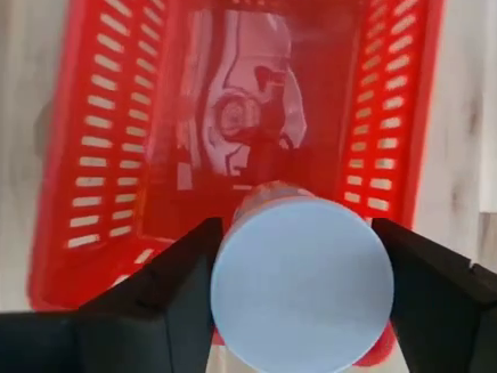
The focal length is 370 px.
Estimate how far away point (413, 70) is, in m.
0.118
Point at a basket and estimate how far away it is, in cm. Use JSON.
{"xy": [246, 66], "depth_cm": 16.6}
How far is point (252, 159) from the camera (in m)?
0.166
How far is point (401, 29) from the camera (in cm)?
13.0
